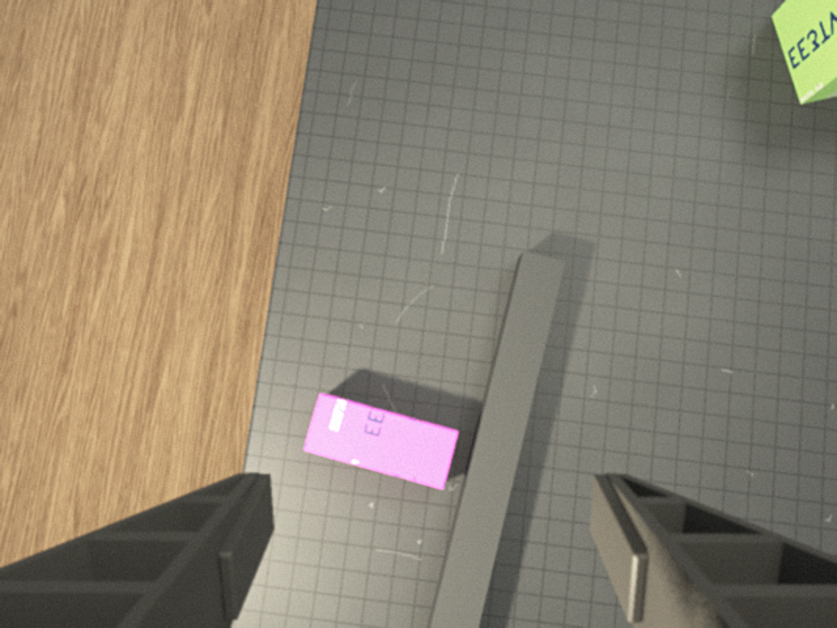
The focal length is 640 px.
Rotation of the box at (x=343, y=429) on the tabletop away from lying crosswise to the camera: 15°
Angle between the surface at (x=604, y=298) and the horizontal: 0°
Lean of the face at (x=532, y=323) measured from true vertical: 90°
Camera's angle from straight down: 8°
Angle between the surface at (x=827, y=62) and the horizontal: 90°
